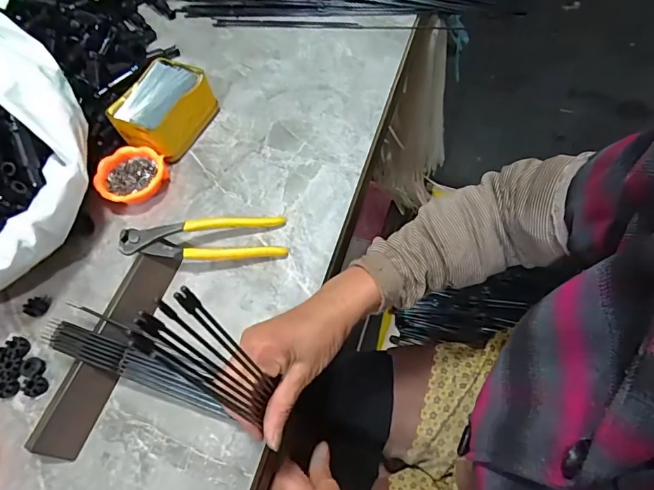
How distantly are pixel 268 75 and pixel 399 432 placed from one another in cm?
51.9

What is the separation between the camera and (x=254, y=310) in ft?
1.50

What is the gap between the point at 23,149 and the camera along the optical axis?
1.522ft

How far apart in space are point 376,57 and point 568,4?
1747 millimetres

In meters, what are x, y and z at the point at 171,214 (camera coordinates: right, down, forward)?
(-0.182, -0.036, 0.530)

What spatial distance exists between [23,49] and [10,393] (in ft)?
1.19

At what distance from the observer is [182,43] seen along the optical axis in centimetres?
69.0

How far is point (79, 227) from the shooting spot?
51.3cm

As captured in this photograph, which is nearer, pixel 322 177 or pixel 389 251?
pixel 389 251

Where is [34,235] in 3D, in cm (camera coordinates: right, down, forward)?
(-27.3, -0.9, 42.7)

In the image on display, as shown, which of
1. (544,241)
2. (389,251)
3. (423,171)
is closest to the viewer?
(544,241)

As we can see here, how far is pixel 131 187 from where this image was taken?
21.46 inches

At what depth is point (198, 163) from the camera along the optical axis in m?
0.56

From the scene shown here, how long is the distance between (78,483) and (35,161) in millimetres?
313

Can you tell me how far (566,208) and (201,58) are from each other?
0.56m

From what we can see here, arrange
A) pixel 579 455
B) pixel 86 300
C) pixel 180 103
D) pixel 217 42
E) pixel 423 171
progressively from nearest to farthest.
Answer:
1. pixel 579 455
2. pixel 86 300
3. pixel 180 103
4. pixel 217 42
5. pixel 423 171

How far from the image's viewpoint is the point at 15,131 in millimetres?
461

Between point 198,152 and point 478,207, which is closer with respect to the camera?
point 478,207

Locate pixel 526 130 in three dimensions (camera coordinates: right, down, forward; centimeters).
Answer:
(72.7, -41.6, 155.9)

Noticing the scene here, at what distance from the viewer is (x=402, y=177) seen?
1.19 metres

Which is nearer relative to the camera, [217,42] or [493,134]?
[217,42]

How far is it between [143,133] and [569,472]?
0.53m

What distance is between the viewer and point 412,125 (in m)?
1.03
